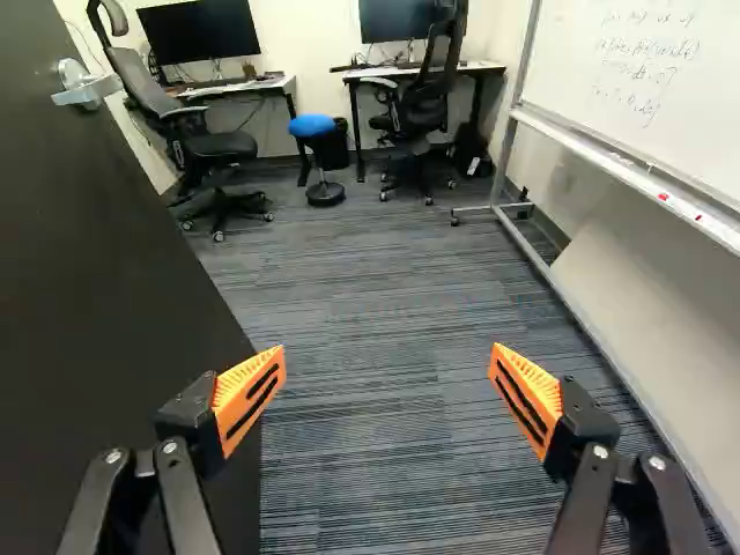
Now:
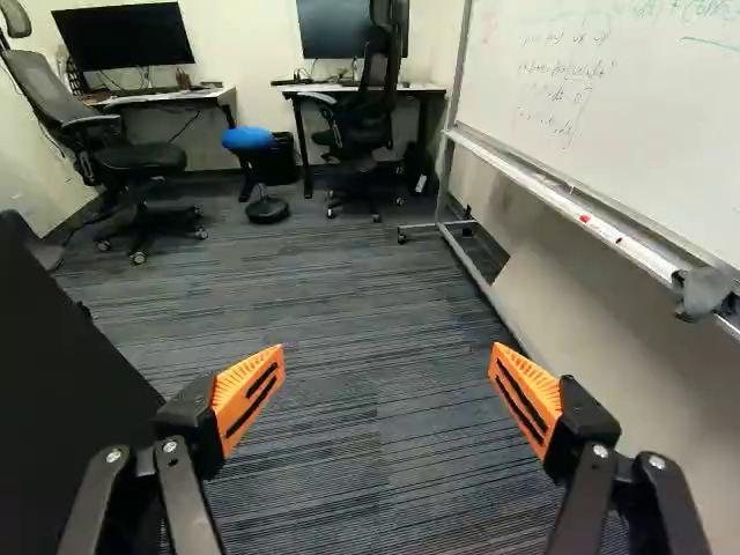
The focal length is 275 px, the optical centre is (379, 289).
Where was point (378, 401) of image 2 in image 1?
[437, 369]
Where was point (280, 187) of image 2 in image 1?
[335, 172]
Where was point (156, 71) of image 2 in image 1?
[226, 62]
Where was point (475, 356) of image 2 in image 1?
[529, 335]
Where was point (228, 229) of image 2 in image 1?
[291, 211]
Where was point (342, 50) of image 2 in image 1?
[399, 32]
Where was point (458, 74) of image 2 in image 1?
[526, 52]
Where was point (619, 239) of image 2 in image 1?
[699, 217]
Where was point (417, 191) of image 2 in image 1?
[469, 173]
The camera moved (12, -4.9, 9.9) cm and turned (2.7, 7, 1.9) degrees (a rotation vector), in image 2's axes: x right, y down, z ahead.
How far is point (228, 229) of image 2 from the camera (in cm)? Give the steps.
Same point in image 1: (291, 211)
Lens distortion: small
Without the rotation = (291, 211) rotated by (-2.7, -7, -1.9) degrees = (251, 225)
Parallax in x = 251 - 228 = 23 px
Pixels from centre = 251 - 379 = -128 px
Depth = (focal length · move right - pixels from centre · move ahead) / parallax = (275 · 12 - (-128) · 9.9) / 23 = (3300 - (-1267.2)) / 23 = 4567.2 / 23 = 198.6 cm
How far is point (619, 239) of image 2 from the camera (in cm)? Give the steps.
Same point in image 1: (699, 217)
Lens distortion: too large to triangulate
Depth ≈ 63.5 cm
